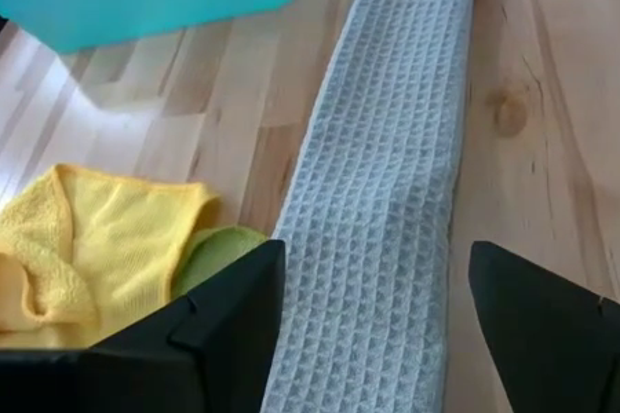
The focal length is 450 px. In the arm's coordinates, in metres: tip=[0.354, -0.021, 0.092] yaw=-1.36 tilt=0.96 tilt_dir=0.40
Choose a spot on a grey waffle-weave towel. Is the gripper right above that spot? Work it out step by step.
Grey waffle-weave towel: at (358, 369)
Spot straight below the gripper: (426, 350)
Gap right in the picture ≈ -0.028 m
Gap up in the picture ≈ -0.006 m
Picture right, in the arm's axes = (cos(yaw), sin(yaw)) = (cos(-1.36), sin(-1.36)) = (0.209, -0.978)
Picture up, in the arm's axes = (-sin(yaw), cos(yaw)) = (0.978, 0.209)
Move = gap right · picture right + gap up · picture up = -0.028 · (0.209, -0.978) + (-0.006) · (0.978, 0.209) = (-0.012, 0.026) m
New position = tip + move = (0.354, -0.021) + (-0.012, 0.026) = (0.342, 0.005) m
Length of the move = √((-0.012)² + 0.026²) = 0.029 m
Lined up (within 0.02 m)? 0.029 ≥ 0.02, so no
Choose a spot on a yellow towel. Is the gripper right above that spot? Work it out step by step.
Yellow towel: at (55, 276)
Spot straight below the gripper: (426, 350)
Gap right in the picture ≈ -0.193 m
Gap up in the picture ≈ 0.048 m
Picture right, in the arm's axes = (cos(yaw), sin(yaw)) = (cos(-1.36), sin(-1.36)) = (0.209, -0.978)
Picture up, in the arm's axes = (-sin(yaw), cos(yaw)) = (0.978, 0.209)
Move = gap right · picture right + gap up · picture up = -0.193 · (0.209, -0.978) + 0.048 · (0.978, 0.209) = (0.007, 0.199) m
New position = tip + move = (0.354, -0.021) + (0.007, 0.199) = (0.361, 0.178) m
Length of the move = √(0.007² + 0.199²) = 0.199 m
Lined up (within 0.02 m)? 0.199 ≥ 0.02, so no
